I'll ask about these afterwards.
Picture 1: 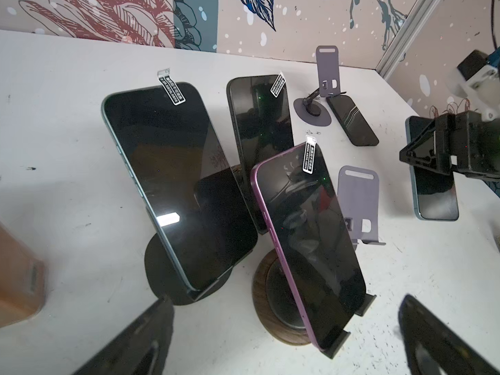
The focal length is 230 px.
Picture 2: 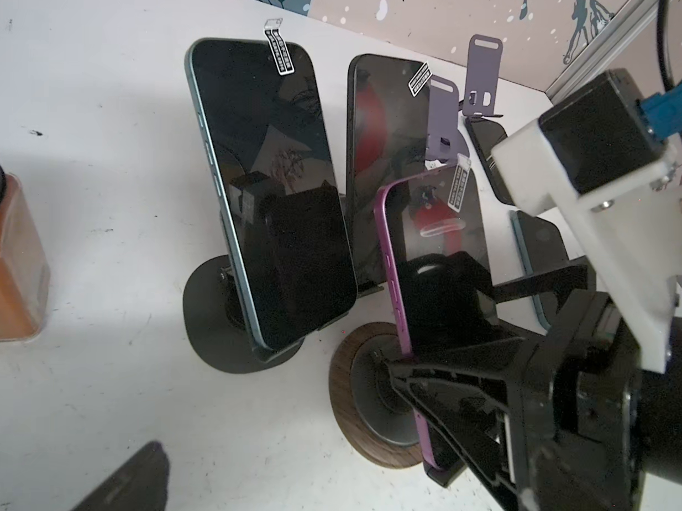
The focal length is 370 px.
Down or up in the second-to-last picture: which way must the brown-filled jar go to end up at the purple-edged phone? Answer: Up.
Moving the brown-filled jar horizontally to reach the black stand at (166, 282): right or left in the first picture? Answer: Right.
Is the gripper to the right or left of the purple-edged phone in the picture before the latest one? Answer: Left.
